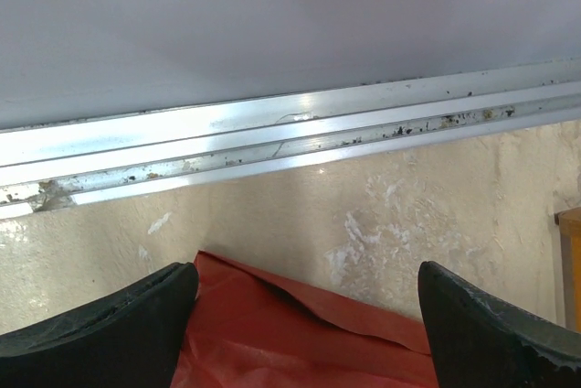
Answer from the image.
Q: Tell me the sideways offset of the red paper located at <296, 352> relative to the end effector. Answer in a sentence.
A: My estimate is 6 millimeters to the left.
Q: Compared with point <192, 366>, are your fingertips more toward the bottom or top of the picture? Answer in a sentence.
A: The fingertips are closer to the top edge than point <192, 366>.
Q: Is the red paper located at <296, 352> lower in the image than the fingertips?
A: Yes.
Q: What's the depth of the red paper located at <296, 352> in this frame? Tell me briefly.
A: Depth: 185 millimeters.
